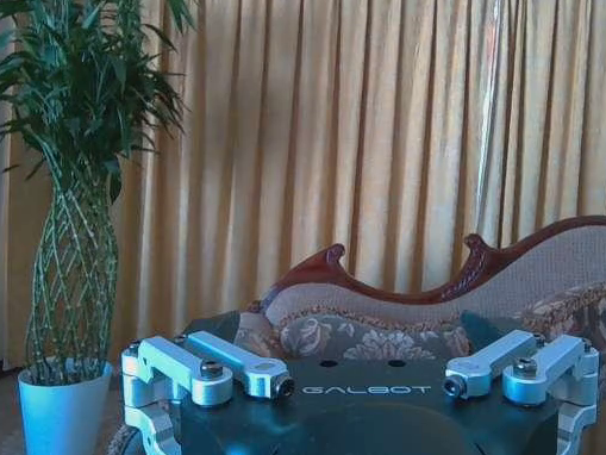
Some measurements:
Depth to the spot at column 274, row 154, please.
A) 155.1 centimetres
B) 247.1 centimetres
B)
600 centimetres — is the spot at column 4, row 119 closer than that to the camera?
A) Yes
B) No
A)
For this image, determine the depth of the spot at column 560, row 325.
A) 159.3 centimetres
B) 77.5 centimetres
A)
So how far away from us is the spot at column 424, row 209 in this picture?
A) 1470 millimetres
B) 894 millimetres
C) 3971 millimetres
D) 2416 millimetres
D)
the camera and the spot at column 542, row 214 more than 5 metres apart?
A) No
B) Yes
A)
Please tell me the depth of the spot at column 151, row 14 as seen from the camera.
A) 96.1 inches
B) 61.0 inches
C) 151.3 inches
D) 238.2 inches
A)
